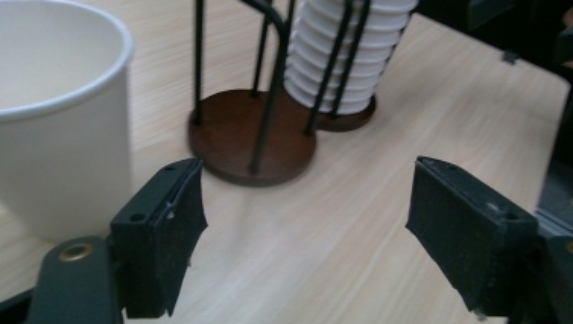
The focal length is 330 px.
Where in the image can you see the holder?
(250, 139)

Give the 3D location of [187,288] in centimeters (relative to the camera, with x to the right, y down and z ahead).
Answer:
(-5.6, 7.1, 18.5)

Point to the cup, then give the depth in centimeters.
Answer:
[35, 113], 11.0 centimeters

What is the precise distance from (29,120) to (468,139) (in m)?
0.363

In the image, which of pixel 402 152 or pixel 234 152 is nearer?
pixel 234 152

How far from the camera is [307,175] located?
263 mm

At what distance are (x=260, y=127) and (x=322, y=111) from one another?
0.369 ft

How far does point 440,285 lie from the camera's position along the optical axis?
0.725 ft

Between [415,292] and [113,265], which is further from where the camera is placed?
[415,292]

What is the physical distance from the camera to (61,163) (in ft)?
0.445

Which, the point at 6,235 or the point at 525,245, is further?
the point at 6,235

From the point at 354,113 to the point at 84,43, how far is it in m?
0.224

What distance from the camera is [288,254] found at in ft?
0.696

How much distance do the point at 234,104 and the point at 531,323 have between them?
0.253 meters

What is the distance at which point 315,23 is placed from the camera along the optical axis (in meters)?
0.258

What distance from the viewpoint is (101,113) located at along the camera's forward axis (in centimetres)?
13.3

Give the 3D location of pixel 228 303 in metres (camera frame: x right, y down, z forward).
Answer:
(-0.033, 0.079, 0.185)

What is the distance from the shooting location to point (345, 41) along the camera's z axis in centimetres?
25.3

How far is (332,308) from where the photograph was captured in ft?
0.642
